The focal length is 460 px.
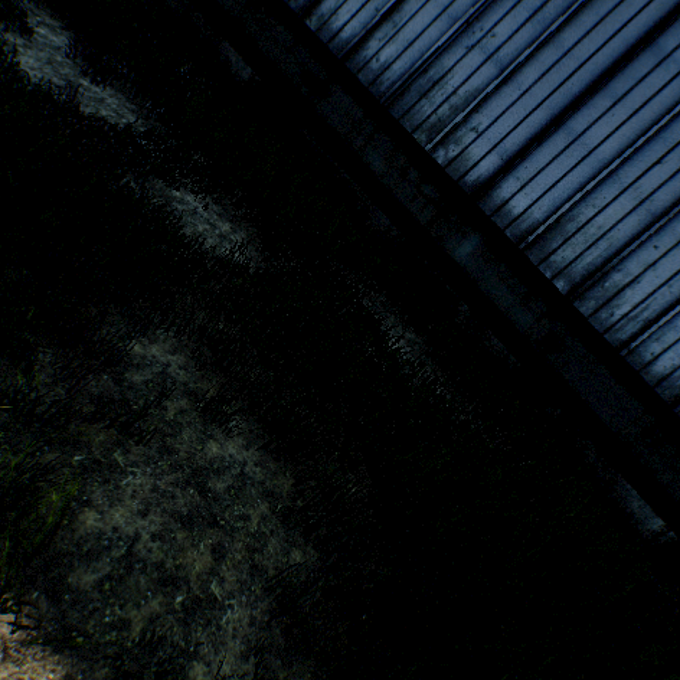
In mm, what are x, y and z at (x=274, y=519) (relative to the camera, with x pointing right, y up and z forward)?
(-467, -1316, 3520)

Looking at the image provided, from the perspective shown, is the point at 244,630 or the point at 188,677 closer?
the point at 188,677

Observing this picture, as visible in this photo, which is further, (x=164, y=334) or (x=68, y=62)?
(x=68, y=62)

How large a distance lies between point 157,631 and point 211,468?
3.51ft

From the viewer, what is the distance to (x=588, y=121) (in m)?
8.74

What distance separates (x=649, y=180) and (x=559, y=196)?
5.53 ft

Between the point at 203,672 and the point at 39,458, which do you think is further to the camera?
the point at 39,458

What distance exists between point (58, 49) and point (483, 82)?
7540 millimetres

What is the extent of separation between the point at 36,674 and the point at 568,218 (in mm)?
9818

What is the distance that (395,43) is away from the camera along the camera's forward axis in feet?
32.0

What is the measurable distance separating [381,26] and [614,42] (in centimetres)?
485

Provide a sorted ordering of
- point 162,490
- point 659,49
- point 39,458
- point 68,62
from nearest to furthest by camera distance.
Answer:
point 39,458 → point 162,490 → point 68,62 → point 659,49

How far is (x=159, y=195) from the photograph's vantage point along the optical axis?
5508mm

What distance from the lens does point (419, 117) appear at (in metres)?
9.67

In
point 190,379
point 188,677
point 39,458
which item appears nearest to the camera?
point 188,677

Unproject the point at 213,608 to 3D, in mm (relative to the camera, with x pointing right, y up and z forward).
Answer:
(-716, -1552, 2820)

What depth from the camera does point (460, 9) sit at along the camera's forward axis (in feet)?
30.7

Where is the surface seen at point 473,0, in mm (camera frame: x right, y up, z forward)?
(2843, 7213, 9277)

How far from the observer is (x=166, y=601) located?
2685mm

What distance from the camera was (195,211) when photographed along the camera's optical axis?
583cm

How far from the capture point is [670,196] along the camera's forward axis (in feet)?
27.5

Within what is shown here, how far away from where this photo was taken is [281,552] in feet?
11.1

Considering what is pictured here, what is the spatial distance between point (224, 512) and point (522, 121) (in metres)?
9.34
